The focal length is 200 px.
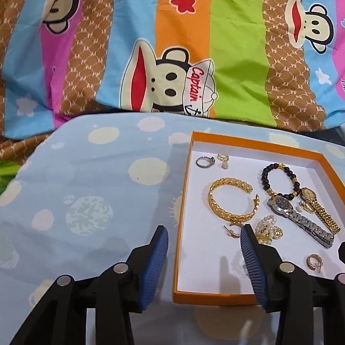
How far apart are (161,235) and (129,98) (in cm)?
37.2

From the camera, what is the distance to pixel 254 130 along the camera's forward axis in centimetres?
34.7

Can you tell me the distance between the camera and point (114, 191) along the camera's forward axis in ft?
0.710

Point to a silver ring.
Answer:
(205, 161)

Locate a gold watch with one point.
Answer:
(318,206)

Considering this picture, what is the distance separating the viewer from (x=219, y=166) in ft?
0.844

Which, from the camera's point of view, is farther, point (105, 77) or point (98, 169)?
point (105, 77)

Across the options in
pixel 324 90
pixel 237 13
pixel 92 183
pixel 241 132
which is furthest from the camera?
pixel 324 90

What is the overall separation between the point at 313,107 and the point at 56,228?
53.4 centimetres

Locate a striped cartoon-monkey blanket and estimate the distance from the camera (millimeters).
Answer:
[203,46], 393 millimeters

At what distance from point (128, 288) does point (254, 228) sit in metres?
0.153

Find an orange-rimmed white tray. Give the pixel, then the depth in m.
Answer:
(301,169), 0.262 m

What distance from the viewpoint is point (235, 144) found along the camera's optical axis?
266mm

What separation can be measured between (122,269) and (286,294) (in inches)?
2.57

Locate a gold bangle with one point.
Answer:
(229, 200)

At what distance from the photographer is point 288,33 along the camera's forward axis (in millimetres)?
391

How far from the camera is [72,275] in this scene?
0.460 ft

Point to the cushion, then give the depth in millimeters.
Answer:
(72, 193), 210 millimeters

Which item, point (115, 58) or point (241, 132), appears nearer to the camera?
point (241, 132)

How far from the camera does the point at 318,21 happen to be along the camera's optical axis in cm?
36.7

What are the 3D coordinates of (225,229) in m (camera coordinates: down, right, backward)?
(0.055, 0.050, -0.182)

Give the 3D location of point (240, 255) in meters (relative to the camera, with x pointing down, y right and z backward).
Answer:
(0.074, 0.059, -0.161)

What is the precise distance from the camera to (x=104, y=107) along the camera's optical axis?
41.4 cm
